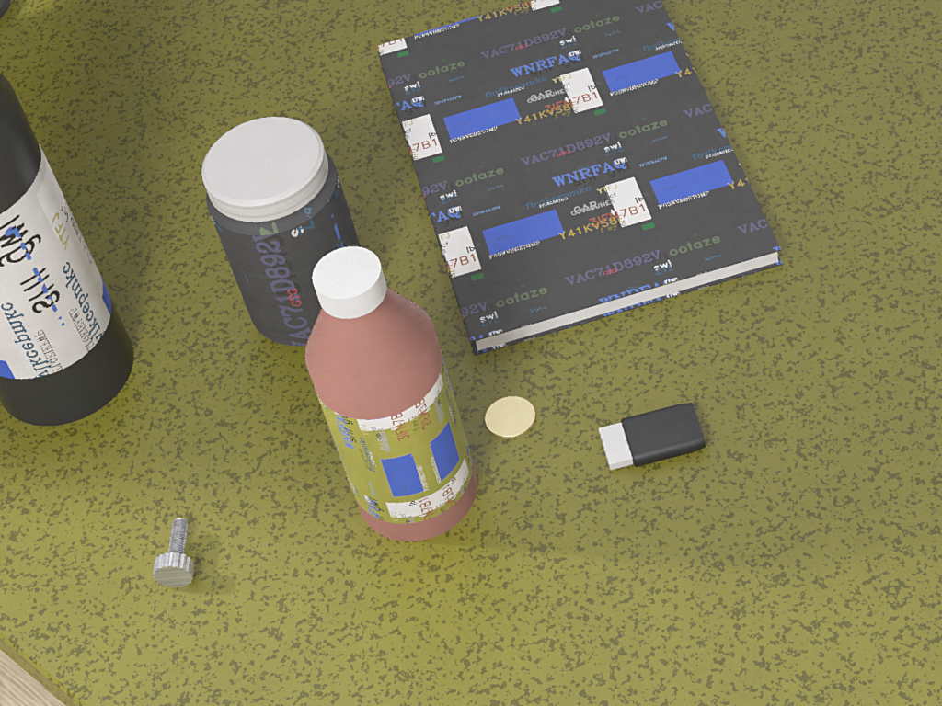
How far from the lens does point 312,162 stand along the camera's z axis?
0.98 m

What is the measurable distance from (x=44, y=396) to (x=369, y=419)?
0.22m

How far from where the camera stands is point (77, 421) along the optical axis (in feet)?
3.45

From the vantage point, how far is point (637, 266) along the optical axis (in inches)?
40.92

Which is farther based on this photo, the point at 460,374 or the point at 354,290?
the point at 460,374

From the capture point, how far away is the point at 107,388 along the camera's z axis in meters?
1.05

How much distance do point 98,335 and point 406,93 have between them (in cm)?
24.1

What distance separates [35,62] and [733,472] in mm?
543

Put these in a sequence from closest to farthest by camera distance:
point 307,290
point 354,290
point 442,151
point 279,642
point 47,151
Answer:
point 354,290
point 279,642
point 307,290
point 442,151
point 47,151

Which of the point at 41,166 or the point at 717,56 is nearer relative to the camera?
the point at 41,166

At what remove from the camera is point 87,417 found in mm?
1053

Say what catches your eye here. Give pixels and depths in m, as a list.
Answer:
- bottle [388,401]: 0.886 m
- bolt [175,561]: 0.961 m

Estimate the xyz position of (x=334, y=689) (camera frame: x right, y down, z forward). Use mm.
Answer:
(-63, 154, 922)

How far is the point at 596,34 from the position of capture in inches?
45.59

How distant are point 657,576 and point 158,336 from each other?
1.036 ft

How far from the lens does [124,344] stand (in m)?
1.06

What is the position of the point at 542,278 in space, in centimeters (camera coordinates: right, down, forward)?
(3.7, -3.9, 104.5)

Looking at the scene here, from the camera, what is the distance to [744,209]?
1052 millimetres
